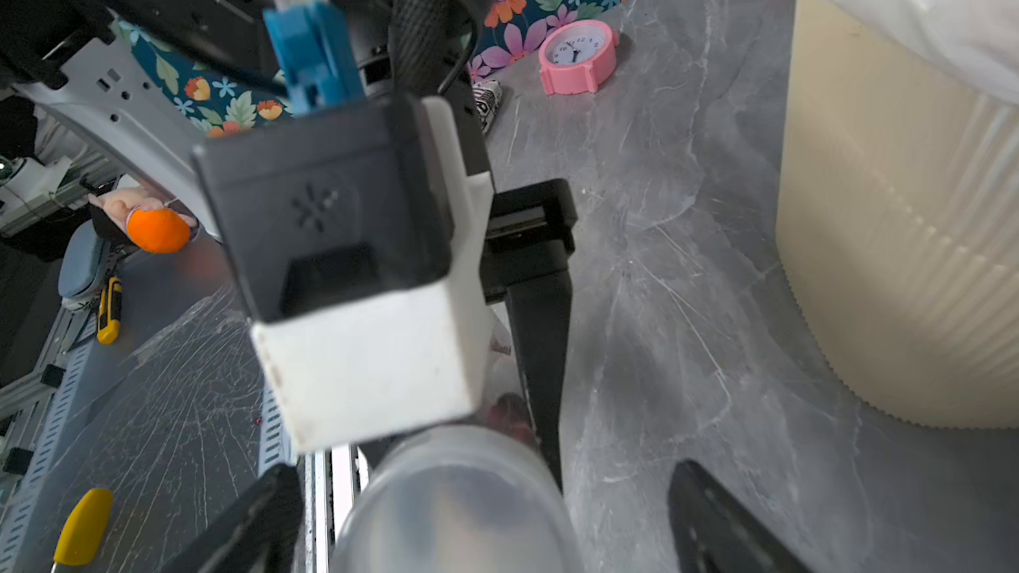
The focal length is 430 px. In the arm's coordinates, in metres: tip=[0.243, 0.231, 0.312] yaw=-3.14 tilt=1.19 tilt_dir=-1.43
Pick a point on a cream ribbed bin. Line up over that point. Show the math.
Cream ribbed bin: pixel (927, 176)
Spot straight below the gripper: (473, 486)
Offset right in the image ≈ 0.167 m
Offset up in the image ≈ 0.109 m
Image right, in the arm's axes = (cos(yaw), sin(yaw)) = (cos(-3.14), sin(-3.14)) = (-1.000, -0.002)
Image up, in the arm's axes = (-sin(yaw), cos(yaw)) = (0.002, -1.000)
Move = offset right * image right + offset up * image up = 0.167 * (-1.000, -0.002) + 0.109 * (0.002, -1.000) = (-0.167, -0.109) m
Target = tip + move = (0.243, 0.231) + (-0.167, -0.109) = (0.076, 0.122) m
Length of the move = sqrt((-0.167)^2 + (-0.109)^2) = 0.199 m
Lined up before moving (within 0.02 m)? 0.199 >= 0.02, so no
